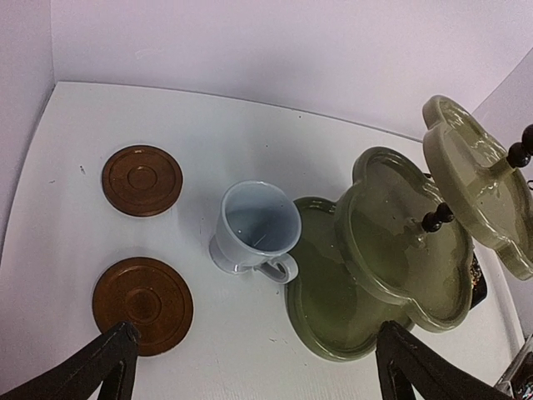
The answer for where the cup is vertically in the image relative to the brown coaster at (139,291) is up.
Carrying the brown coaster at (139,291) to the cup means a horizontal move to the right in the frame.
